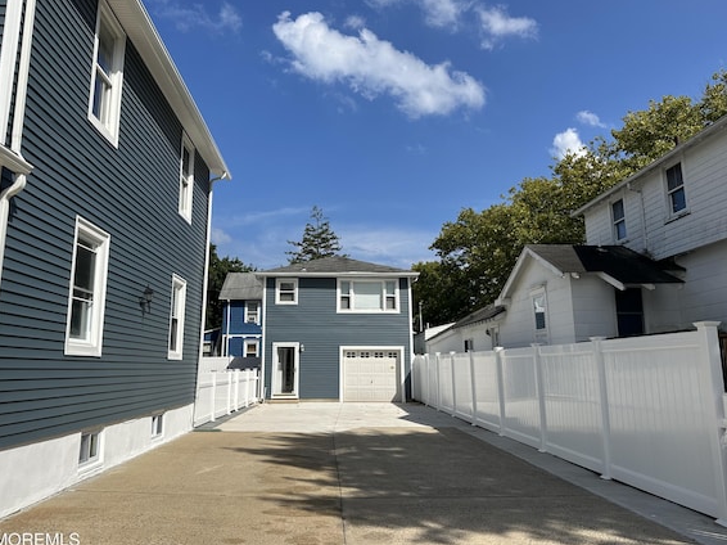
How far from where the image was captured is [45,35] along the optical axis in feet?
17.7

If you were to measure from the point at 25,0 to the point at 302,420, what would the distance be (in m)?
10.7

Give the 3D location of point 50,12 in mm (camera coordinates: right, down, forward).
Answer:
(-3319, -2760, 5493)

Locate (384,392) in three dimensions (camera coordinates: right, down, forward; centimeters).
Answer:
(81, 463, 2072)

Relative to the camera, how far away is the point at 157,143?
8936 mm

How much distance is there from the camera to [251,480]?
6.37 meters

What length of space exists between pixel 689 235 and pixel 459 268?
2317cm

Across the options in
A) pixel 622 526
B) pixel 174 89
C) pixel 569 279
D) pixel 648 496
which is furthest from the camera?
pixel 569 279

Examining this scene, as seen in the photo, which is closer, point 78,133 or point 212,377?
point 78,133

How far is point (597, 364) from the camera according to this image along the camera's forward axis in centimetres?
671

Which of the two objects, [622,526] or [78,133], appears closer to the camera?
[622,526]

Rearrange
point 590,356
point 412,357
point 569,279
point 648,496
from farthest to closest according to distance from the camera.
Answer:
point 412,357, point 569,279, point 590,356, point 648,496

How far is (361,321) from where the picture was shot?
2108 centimetres

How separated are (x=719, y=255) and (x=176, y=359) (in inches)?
446

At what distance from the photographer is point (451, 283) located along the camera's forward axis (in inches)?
1377

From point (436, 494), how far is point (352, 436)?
485 cm

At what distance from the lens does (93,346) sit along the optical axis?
21.7 ft

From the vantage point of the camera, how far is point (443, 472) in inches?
274

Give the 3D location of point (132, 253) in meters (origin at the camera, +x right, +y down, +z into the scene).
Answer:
(-3.51, -0.28, 8.00)

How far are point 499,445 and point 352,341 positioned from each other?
12.1 metres

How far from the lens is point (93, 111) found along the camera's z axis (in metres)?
6.64

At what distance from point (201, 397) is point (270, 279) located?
977 cm

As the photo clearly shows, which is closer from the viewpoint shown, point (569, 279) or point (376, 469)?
point (376, 469)
